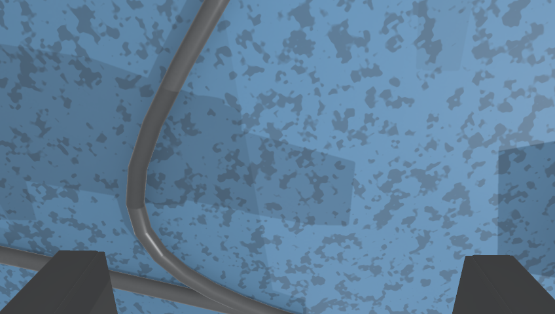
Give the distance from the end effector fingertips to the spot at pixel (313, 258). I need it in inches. 1.6
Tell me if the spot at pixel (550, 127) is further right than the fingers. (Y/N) Y
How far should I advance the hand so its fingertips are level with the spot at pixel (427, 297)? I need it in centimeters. 3.5
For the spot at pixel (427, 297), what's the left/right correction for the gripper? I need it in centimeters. 5.1 right
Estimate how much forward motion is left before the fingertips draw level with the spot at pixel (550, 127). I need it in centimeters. 3.3
